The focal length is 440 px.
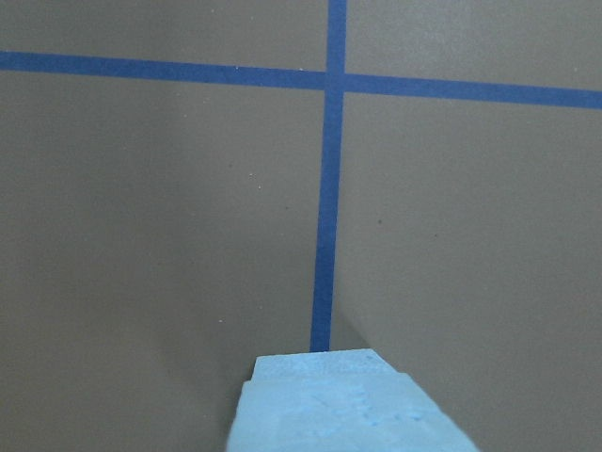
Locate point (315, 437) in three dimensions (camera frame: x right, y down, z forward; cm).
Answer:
(0.4, 6.0, 12.5)

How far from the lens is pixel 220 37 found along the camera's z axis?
0.228 m

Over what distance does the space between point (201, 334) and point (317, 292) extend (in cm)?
6.2

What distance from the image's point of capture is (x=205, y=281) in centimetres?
22.1

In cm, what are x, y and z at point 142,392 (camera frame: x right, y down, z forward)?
(-7.9, 8.2, 21.7)

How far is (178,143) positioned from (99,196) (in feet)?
0.157

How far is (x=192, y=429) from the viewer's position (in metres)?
0.217

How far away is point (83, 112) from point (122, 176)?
0.128ft

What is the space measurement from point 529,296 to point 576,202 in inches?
2.19

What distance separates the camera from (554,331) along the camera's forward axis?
22.6 cm

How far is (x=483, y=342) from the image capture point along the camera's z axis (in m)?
0.225

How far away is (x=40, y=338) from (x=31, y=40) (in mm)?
152

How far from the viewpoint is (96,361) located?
21.7cm

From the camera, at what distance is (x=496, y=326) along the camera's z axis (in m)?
0.225

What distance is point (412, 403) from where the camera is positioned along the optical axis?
0.475ft

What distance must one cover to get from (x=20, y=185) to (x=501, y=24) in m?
0.265

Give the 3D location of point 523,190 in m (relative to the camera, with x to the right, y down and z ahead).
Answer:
(0.117, -0.020, 0.229)

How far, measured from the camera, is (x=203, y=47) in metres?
0.227
